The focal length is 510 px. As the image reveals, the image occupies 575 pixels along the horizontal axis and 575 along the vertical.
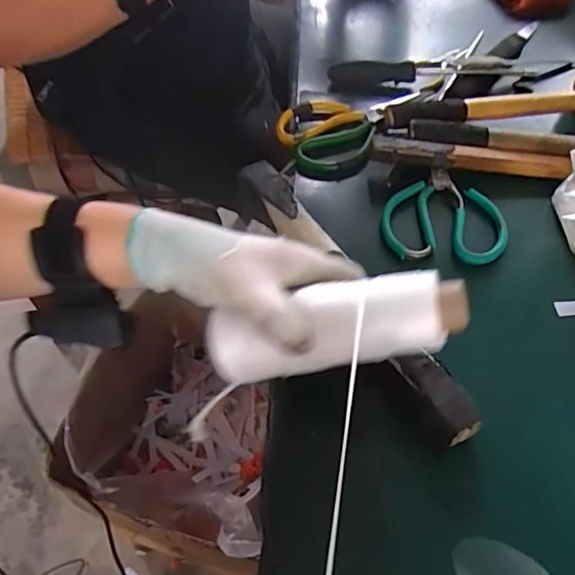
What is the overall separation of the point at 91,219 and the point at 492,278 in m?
0.338

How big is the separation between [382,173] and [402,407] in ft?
0.897

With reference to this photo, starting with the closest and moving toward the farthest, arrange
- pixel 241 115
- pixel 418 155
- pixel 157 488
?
pixel 418 155 < pixel 157 488 < pixel 241 115

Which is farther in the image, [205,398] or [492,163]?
[205,398]

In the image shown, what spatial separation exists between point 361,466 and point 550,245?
296 mm

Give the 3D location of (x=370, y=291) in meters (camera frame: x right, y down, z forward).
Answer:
(0.055, 0.005, 0.327)

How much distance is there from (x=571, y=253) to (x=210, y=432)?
25.79 inches

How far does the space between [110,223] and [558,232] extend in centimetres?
41.7

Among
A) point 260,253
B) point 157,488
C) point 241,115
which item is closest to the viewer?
point 260,253

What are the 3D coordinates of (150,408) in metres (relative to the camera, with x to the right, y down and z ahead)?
(-0.244, 0.226, 0.919)

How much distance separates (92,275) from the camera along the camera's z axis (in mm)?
370

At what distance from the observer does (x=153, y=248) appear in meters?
0.361

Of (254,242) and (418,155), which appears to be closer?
(254,242)

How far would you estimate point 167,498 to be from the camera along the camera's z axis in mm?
786

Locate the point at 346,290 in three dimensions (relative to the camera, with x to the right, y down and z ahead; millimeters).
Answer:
(41, 5, 339)

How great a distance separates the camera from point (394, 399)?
0.381 metres

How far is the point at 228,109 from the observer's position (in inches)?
36.60

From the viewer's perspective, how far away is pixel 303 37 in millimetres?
786

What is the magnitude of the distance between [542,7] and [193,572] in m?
1.153

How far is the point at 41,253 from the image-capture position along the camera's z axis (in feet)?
1.198

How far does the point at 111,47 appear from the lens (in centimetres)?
84.9

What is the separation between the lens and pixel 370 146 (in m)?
0.556

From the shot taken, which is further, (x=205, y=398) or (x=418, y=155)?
(x=205, y=398)
